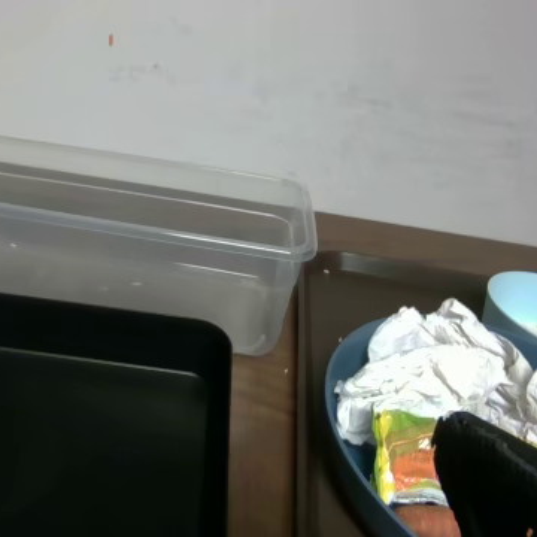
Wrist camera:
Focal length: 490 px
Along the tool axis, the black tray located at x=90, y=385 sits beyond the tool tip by 184 mm.
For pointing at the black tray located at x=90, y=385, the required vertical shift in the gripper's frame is down.
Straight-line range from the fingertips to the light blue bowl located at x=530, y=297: 435 mm.
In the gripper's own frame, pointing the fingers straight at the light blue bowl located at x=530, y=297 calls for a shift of 284 mm right and 137 mm down.
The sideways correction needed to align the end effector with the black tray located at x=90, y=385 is 78 mm left.
